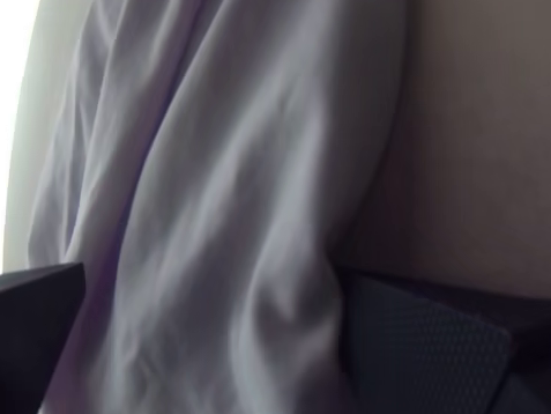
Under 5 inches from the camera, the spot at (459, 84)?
Yes.

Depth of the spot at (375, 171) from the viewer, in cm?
Approx. 9.3 centimeters.

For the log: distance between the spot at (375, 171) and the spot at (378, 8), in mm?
Approx. 40 millimeters.

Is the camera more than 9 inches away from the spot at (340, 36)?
No.

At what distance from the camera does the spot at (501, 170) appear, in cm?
Approx. 8.2 centimeters.

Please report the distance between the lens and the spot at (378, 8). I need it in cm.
Approx. 8.9 centimeters.

